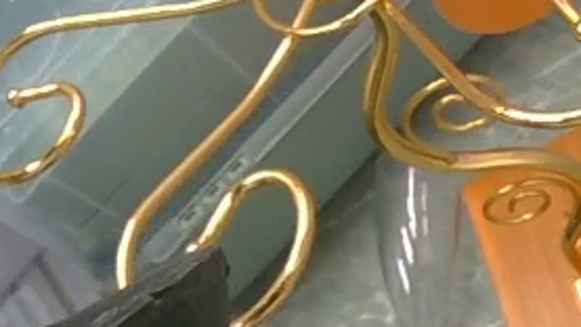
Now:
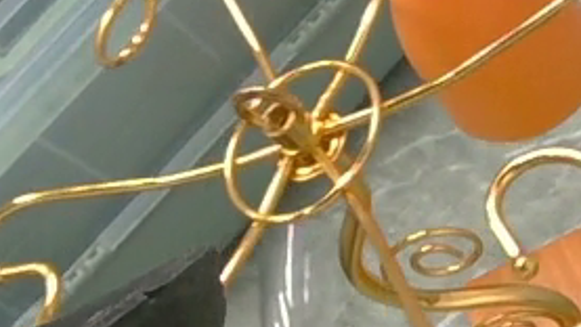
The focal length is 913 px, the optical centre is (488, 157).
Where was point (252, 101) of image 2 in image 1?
moved
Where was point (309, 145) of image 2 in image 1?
moved
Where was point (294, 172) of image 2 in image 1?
moved
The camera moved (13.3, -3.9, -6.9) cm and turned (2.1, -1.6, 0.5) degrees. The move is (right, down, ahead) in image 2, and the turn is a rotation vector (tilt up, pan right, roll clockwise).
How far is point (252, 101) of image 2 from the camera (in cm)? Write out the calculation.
Same point in image 1: it moved, so can't triangulate
Depth by eye ≈ 27.1 cm
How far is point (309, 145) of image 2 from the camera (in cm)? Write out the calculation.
Same point in image 1: it moved, so can't triangulate
Depth by eye ≈ 27.6 cm
